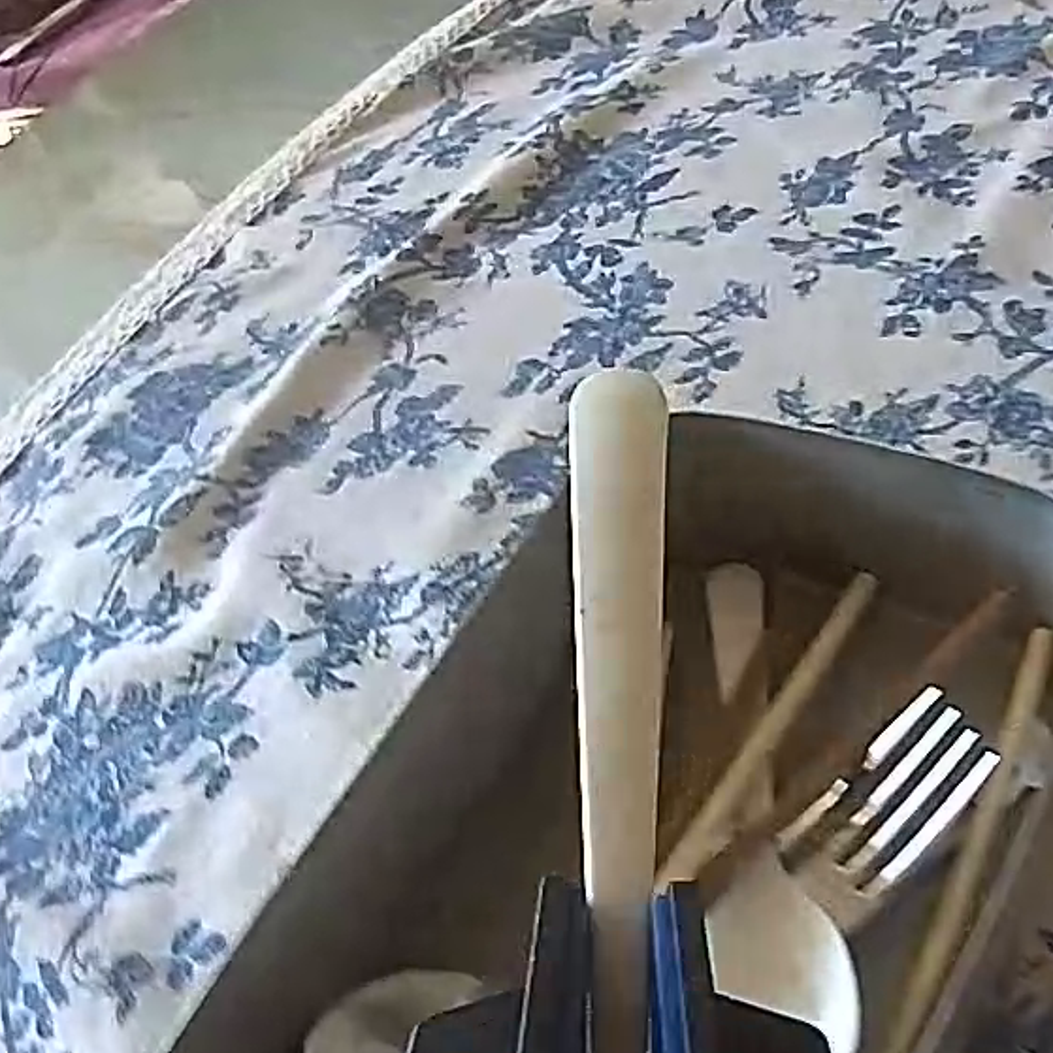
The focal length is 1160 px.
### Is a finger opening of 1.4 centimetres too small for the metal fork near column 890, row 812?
Yes

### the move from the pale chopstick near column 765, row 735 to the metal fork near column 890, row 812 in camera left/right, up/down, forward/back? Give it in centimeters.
2.1 centimetres to the right, 1.3 centimetres down and 2.9 centimetres back

